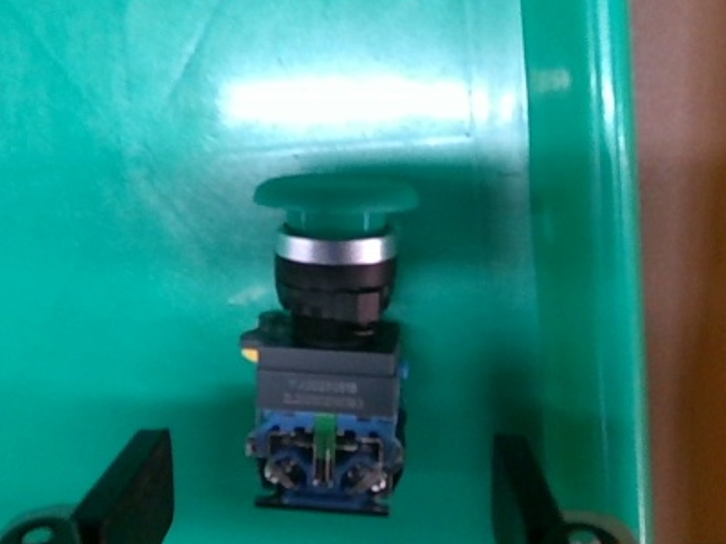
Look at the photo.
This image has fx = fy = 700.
**Find the distance between the green tray @ (72,45) and the camera. In centimetres, please.**
about 18.6 cm

**Give me the depth of point (651,445). In centimetres, please.**
about 18.8 cm

**Does point (128,155) appear deeper in the image than the button @ (328,353)? Answer yes or no.**
yes

**how far between the green tray @ (72,45) and the button @ (328,353)
In centimetres, please.**
about 10.9 cm

